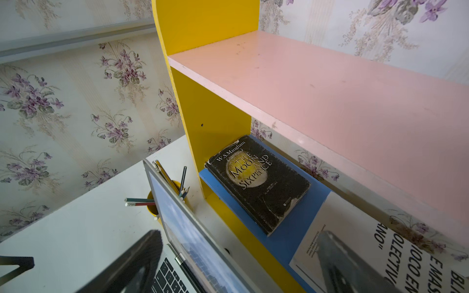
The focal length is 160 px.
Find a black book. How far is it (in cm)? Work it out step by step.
Pixel: (267, 187)
Edges: (224, 148), (290, 210)
Apparent size = √((290 - 224)² + (210 - 148)²) = 91 px
Actual size ≈ 21.8 cm
Depth = focal length · actual size / apparent size = 160 · 21.8 / 91 = 38.3 cm
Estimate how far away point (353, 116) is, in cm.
14.6
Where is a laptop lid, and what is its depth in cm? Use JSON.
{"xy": [218, 274], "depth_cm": 15.6}
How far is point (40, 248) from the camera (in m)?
0.444
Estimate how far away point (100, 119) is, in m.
0.537
